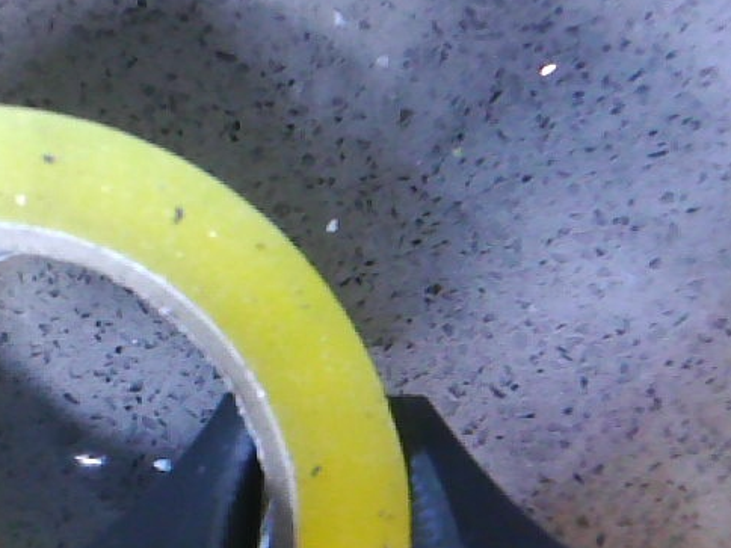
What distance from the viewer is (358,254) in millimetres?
153

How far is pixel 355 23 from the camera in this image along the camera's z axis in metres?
0.150

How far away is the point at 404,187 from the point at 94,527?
0.094m

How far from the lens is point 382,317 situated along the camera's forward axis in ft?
0.504

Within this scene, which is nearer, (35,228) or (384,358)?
(35,228)

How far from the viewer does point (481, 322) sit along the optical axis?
15.5 cm

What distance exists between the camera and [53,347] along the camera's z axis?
14.7cm

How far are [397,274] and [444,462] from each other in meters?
0.067

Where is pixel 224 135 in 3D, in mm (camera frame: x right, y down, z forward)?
(-29, -28, 149)

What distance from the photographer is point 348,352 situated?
3.84 inches

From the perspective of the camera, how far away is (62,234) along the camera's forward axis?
92 mm

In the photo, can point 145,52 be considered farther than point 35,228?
Yes

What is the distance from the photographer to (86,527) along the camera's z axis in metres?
0.150

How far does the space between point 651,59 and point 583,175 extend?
27 mm

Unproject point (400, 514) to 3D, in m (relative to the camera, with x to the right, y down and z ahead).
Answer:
(0.004, 0.026, 0.080)

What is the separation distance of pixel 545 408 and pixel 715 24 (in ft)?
0.279

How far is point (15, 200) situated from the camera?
9.2 centimetres

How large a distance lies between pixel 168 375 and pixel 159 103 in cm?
5.5

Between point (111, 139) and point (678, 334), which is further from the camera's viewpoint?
point (678, 334)

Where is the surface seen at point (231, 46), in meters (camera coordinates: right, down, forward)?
(-0.027, -0.046, 0.148)
